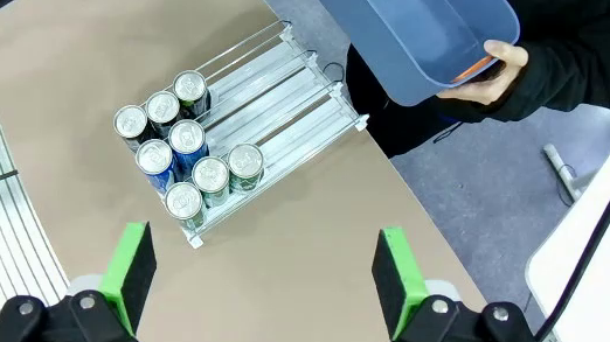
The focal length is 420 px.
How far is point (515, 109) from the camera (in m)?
0.50
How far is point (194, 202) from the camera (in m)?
0.56
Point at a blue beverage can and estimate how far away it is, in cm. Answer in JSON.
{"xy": [154, 156], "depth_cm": 57.6}
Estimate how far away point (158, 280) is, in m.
0.65
